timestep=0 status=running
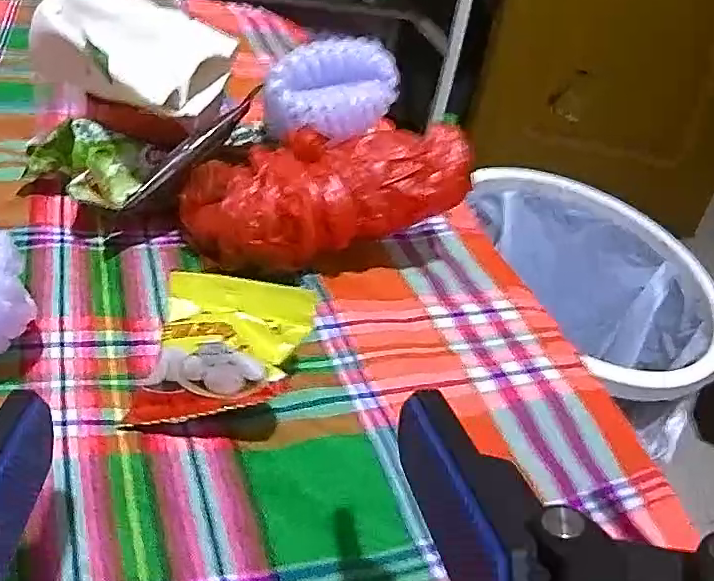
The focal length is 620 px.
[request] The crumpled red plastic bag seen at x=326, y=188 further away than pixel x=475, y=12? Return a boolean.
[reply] false
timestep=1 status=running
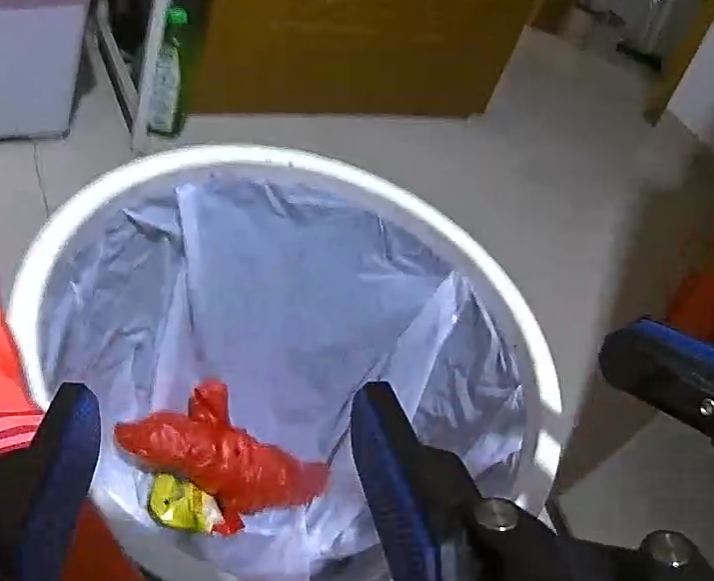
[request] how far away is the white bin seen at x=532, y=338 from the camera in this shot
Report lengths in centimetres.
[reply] 29.6
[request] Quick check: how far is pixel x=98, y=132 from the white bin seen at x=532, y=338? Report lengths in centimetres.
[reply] 95.1
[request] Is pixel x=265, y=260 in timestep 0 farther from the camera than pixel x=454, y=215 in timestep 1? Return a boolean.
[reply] false
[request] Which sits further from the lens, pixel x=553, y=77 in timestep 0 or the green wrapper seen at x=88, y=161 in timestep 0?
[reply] pixel x=553, y=77 in timestep 0
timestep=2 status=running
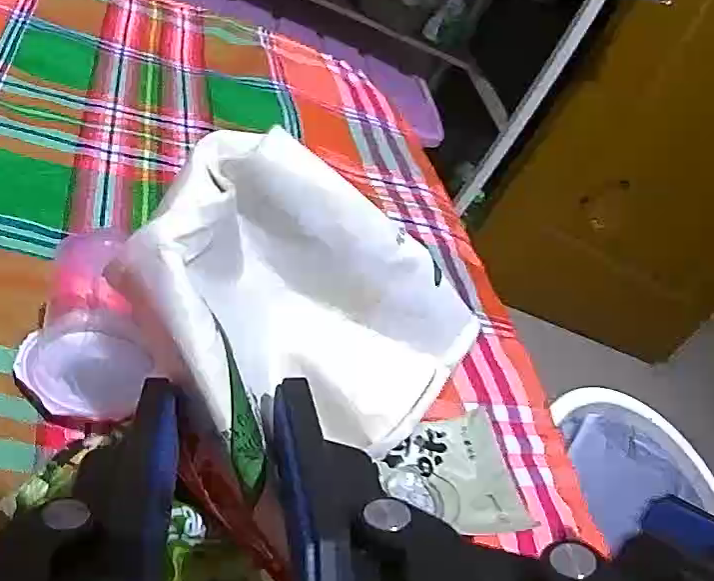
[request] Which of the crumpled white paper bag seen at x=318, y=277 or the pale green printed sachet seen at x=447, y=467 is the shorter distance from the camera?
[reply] crumpled white paper bag
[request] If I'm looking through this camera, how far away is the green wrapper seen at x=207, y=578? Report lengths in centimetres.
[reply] 11.1
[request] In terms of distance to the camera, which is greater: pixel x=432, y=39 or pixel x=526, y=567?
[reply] pixel x=432, y=39
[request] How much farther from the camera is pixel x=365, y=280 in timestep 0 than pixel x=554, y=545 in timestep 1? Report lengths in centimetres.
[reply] 18.6
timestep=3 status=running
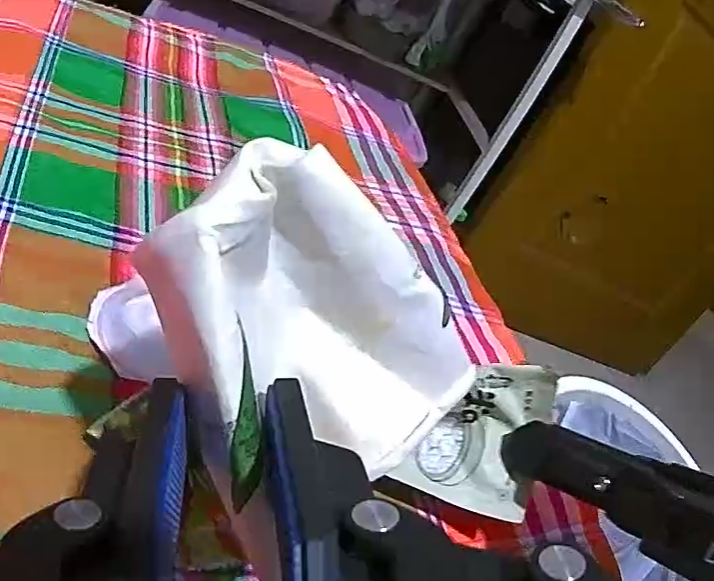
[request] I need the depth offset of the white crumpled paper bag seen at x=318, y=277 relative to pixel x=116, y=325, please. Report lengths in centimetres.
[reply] -5.7
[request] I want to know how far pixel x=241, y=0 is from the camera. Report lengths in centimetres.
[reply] 101.7
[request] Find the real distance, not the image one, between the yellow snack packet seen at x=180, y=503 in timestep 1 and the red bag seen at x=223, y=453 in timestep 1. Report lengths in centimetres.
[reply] 4.6
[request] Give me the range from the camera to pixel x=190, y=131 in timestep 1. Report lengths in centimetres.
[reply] 110.2
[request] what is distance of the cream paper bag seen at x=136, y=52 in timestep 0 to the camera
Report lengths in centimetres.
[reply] 23.3
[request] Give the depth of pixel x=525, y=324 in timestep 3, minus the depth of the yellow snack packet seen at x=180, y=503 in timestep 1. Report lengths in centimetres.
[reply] 106.6
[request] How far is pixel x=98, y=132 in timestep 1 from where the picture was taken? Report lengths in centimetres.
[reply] 100.9
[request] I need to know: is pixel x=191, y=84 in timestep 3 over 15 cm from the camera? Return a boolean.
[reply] true
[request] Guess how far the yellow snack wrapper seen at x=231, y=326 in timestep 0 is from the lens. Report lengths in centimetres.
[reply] 18.4
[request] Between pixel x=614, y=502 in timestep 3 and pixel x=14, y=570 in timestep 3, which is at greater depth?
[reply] pixel x=614, y=502 in timestep 3
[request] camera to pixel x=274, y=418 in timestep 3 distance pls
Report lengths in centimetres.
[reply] 10.7
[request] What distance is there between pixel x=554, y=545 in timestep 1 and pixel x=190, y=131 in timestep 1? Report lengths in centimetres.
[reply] 113.0
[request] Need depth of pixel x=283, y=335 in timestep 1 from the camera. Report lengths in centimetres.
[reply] 38.0
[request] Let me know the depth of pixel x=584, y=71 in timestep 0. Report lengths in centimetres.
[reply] 122.3
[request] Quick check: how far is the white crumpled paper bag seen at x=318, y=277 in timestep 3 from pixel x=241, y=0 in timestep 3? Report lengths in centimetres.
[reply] 104.1
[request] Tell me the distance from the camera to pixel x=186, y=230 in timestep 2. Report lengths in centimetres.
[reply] 10.3
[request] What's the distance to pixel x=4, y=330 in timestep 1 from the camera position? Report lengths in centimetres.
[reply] 15.8
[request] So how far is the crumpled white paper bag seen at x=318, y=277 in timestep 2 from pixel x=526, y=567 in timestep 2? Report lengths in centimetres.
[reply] 7.5
